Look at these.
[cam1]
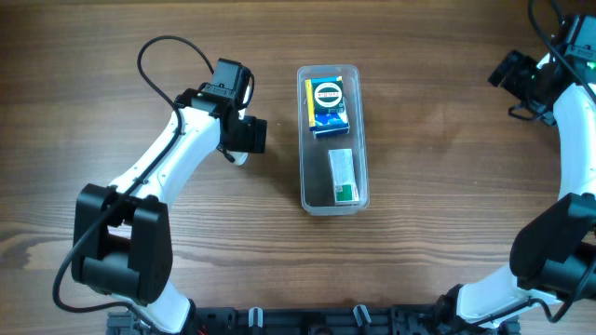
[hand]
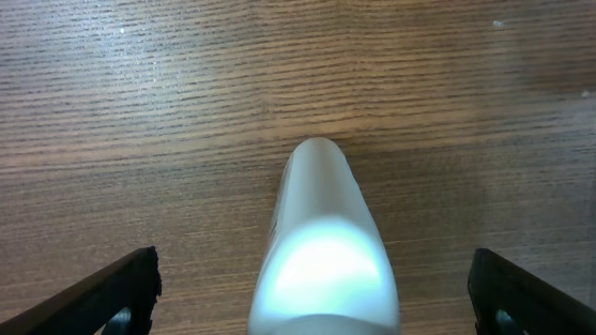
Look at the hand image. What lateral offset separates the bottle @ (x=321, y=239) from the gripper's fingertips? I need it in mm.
2 mm right
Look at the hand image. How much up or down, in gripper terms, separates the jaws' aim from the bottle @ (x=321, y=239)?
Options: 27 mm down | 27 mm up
27 mm up
